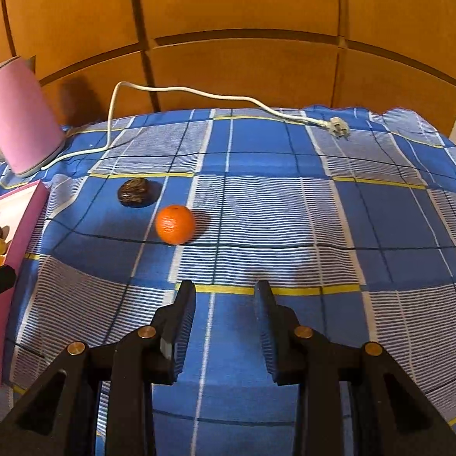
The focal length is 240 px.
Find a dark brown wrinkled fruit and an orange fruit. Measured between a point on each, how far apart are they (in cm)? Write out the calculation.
Dark brown wrinkled fruit: at (133, 191), depth: about 26.3 cm
Orange fruit: at (174, 223), depth: about 21.5 cm
Offset in the image plane: about 7.1 cm
Depth offset = 26.3 - 21.5 = 4.8 cm
Distance = sqrt(offset in the image plane^2 + depth offset^2) = sqrt(7.1^2 + 4.8^2) = 8.6 cm
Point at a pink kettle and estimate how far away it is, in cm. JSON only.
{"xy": [28, 137], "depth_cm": 31.6}
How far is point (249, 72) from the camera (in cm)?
39.9
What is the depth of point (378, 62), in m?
0.33
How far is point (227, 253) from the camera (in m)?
0.22
